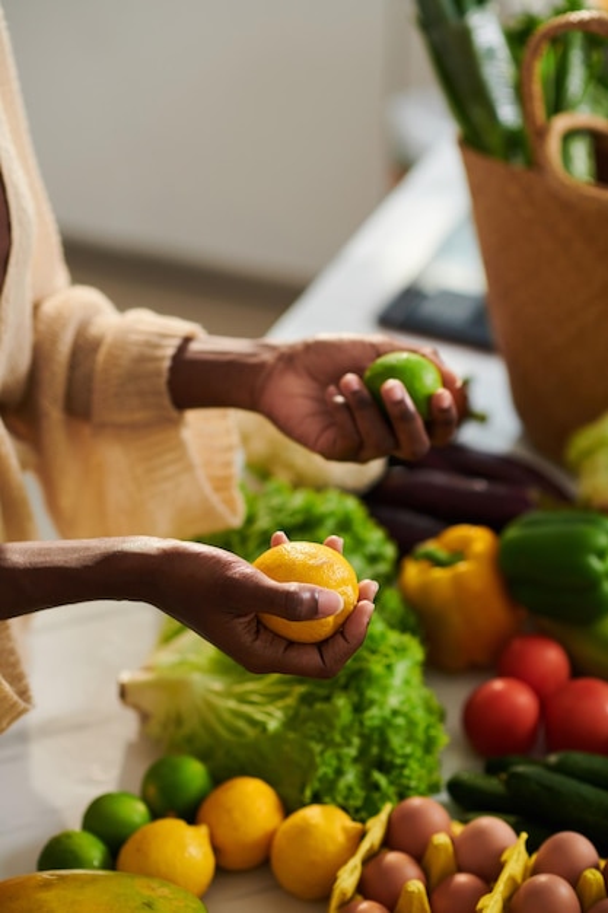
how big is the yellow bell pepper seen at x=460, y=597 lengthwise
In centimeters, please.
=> 10.7cm
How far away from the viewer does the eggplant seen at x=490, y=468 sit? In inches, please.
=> 60.7in
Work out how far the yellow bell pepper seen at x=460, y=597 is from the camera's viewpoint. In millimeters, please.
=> 1374mm
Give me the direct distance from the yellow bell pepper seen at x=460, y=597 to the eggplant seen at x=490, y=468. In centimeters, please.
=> 19.8cm
